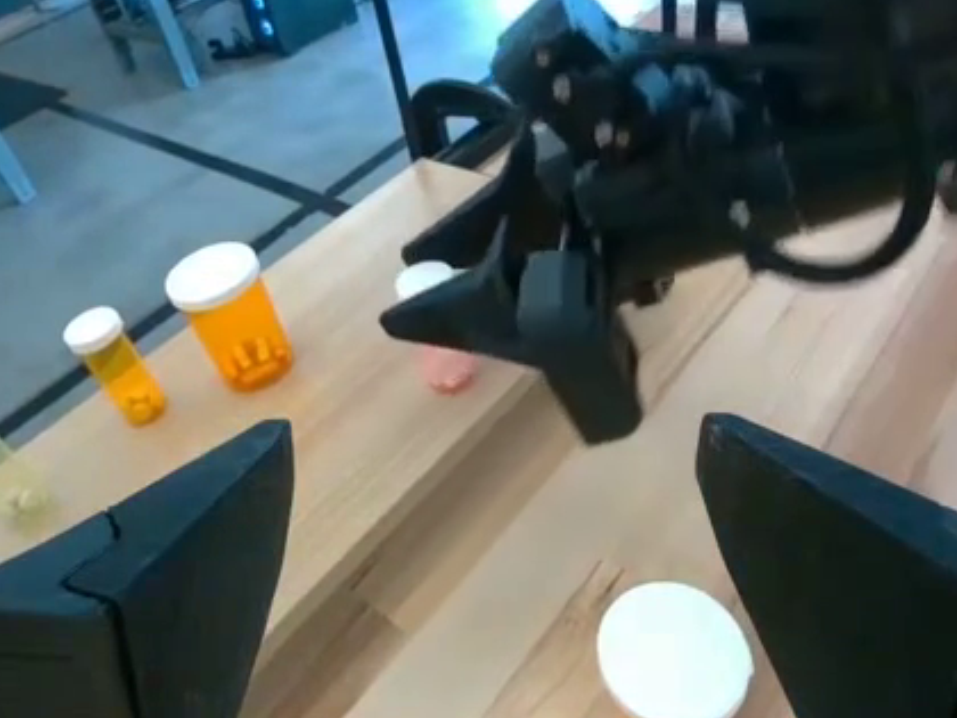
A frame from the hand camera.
1. How far is it from the fingertips to the white-capped bottle?
Close to 0.16 meters.
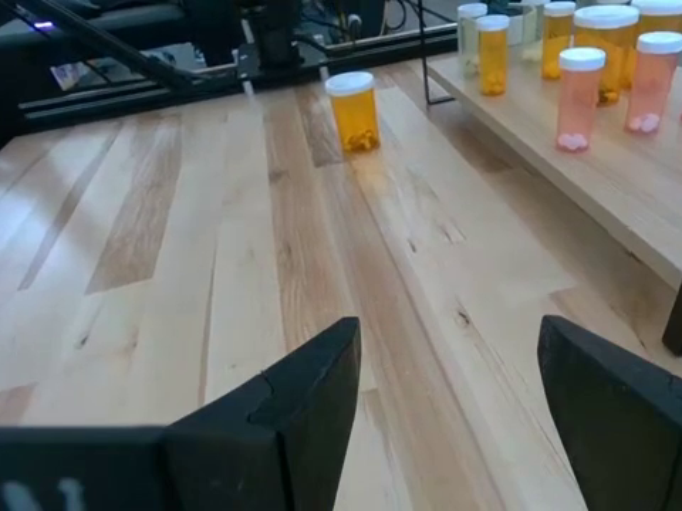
2. How far is it from the fingertips to the orange medicine bottle?
Close to 0.37 meters.
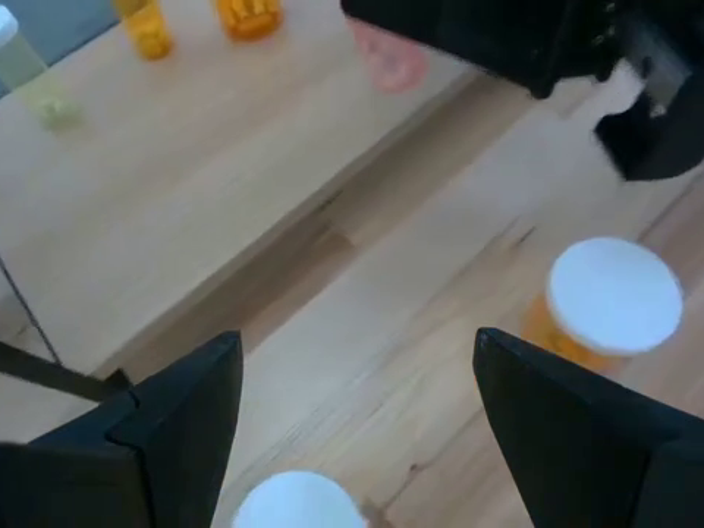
3. How far is it from the fingertips to the white cap seen at [302, 505]?
Close to 0.07 meters.
